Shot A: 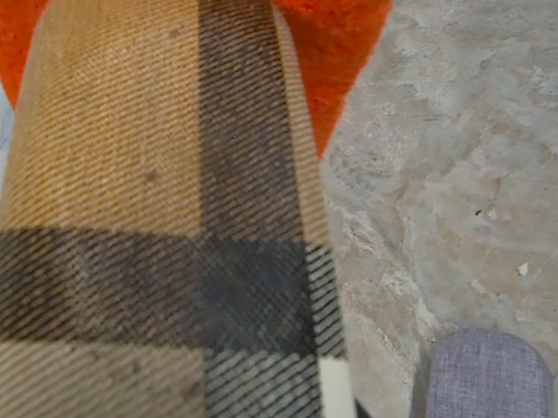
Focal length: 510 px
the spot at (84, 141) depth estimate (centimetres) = 8.3
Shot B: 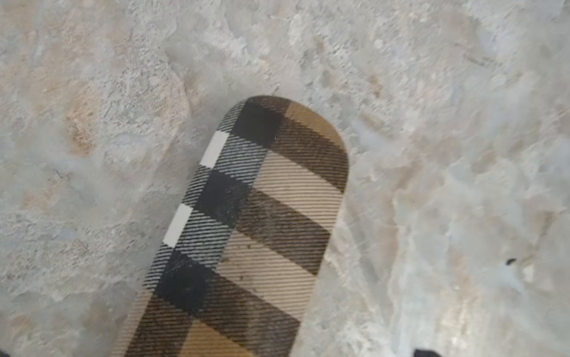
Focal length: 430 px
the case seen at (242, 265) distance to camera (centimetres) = 16.7
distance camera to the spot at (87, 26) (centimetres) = 20.6
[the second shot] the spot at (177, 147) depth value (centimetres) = 20.5
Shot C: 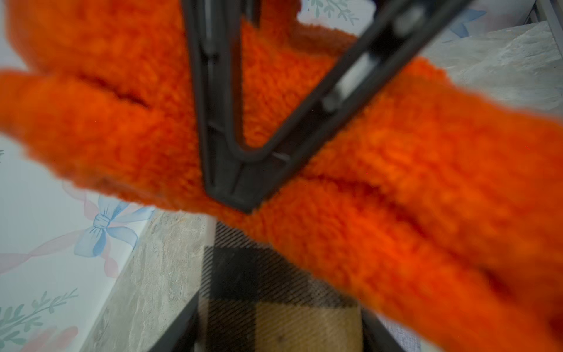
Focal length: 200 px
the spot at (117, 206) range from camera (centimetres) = 46.2
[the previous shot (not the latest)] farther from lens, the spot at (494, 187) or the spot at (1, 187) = spot at (494, 187)
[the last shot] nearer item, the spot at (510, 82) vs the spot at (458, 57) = spot at (510, 82)
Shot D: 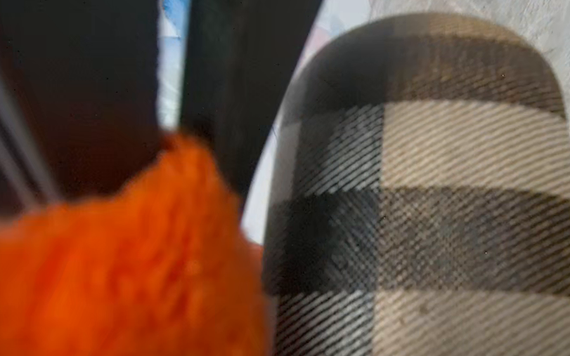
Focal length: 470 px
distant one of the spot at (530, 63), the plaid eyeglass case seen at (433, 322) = spot at (530, 63)
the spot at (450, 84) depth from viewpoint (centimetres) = 8.4
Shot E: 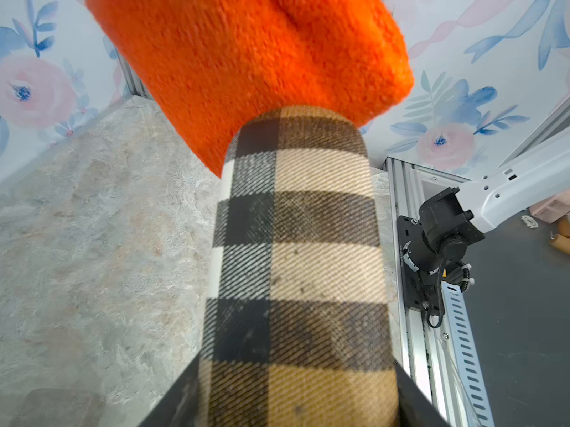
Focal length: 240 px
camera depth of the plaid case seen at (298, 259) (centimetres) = 7.1
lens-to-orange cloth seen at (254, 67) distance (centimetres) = 8.8
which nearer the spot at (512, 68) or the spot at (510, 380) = spot at (510, 380)
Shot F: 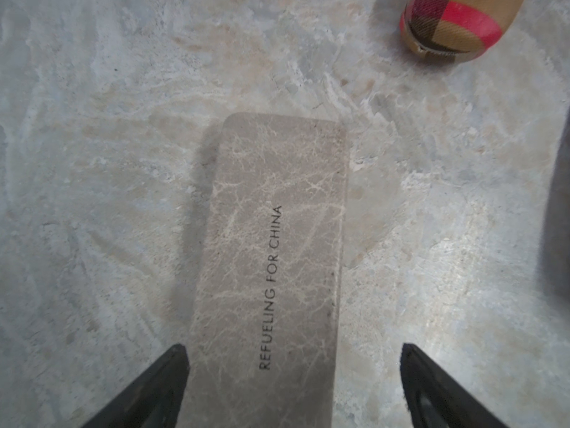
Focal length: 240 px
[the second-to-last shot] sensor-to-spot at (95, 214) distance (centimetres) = 43.4
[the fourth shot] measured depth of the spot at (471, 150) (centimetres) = 7.6
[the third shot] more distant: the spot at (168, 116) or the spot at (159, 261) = spot at (159, 261)
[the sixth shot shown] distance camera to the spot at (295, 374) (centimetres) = 10.3
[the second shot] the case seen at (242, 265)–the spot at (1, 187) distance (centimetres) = 12.2
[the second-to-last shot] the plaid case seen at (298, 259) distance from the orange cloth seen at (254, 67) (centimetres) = 6.6
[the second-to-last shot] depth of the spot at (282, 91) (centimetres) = 9.1
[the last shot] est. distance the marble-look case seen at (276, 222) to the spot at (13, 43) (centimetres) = 22.3
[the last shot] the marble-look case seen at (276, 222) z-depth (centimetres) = 11.6
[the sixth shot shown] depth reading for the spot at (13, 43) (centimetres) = 17.5
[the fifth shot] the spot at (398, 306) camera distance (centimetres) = 41.2
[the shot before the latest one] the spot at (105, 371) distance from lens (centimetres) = 30.5
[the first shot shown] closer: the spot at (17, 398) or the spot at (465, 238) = spot at (17, 398)
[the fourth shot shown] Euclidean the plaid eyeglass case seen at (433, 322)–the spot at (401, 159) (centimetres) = 2.7
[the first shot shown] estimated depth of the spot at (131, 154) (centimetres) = 8.4
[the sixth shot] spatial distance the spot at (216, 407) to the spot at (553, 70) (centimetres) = 27.5
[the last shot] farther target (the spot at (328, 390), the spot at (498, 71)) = spot at (498, 71)
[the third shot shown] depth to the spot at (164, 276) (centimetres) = 39.1
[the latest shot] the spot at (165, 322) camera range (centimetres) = 14.1
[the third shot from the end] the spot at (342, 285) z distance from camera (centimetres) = 7.3
